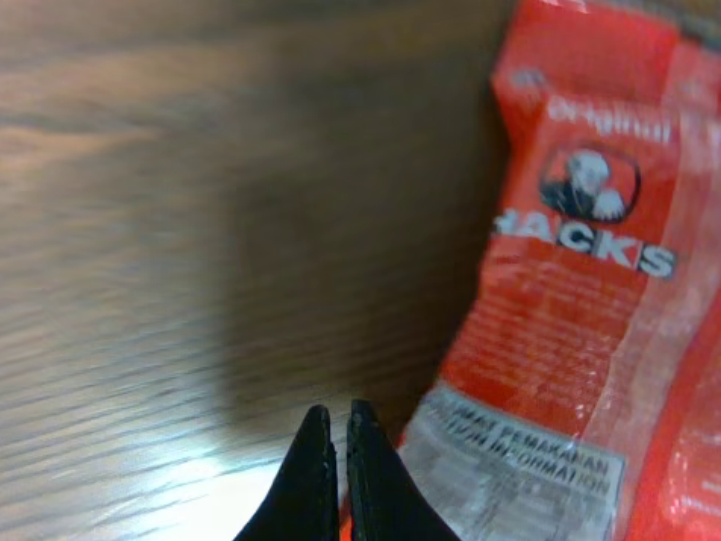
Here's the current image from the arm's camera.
**Distance of pixel (433, 82) from the lens, in metres? Roughly is fine. Return JSON.**
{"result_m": 0.13}

**Would you say pixel (665, 303) or pixel (211, 114) is farther from the camera? Return JSON.**
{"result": "pixel (211, 114)"}

**What's the depth to pixel (494, 512), in metres? Roughly is fine. Return JSON.**
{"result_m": 0.09}

**For the log: distance between pixel (665, 303) and pixel (494, 512), in metres? Roughly is fine. Return JSON.**
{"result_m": 0.05}

**Please give distance of pixel (433, 82) from pixel (49, 37). (in metres) Roughly is fine. Return JSON.**
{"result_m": 0.10}

